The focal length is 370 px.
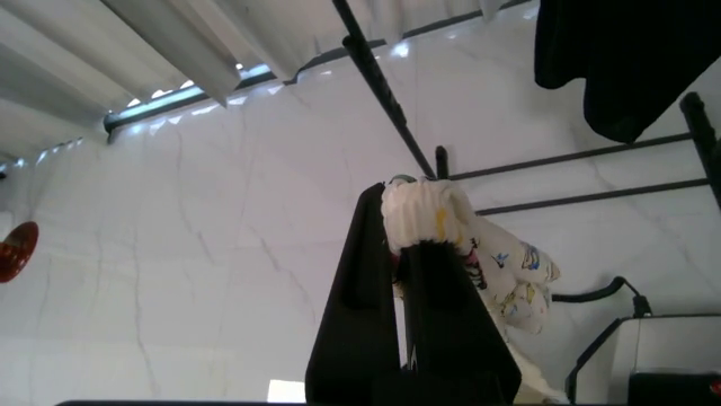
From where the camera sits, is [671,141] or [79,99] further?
[79,99]

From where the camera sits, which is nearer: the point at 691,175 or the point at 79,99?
the point at 691,175

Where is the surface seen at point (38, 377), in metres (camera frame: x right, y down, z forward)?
(-1.505, 0.819, 1.722)

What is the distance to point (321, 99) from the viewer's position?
5.471ft

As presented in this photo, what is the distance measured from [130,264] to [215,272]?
0.56 m

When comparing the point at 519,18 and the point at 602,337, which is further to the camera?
the point at 519,18

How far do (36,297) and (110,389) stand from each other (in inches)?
34.44

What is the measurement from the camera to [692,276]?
0.91m

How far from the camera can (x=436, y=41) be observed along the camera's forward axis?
1526 mm

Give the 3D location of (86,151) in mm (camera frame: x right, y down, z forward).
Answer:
(-1735, -335, 2328)

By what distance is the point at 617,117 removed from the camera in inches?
28.94

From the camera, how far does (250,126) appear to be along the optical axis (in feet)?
5.89

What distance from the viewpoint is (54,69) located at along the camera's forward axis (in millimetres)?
1900

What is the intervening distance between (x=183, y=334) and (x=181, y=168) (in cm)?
84.2

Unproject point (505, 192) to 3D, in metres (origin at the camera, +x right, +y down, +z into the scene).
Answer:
(0.475, -0.038, 1.176)

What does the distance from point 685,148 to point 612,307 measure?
0.50m

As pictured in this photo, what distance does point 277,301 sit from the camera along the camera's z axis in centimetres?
136.6

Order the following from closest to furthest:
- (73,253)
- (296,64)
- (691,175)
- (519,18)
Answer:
1. (691,175)
2. (519,18)
3. (296,64)
4. (73,253)

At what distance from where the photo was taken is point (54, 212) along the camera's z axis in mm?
2207

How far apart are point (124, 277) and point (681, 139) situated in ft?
7.28

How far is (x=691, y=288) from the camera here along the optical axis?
0.90 meters

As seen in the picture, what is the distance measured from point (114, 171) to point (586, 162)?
2337mm

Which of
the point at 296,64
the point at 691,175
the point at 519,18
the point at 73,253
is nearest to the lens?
the point at 691,175
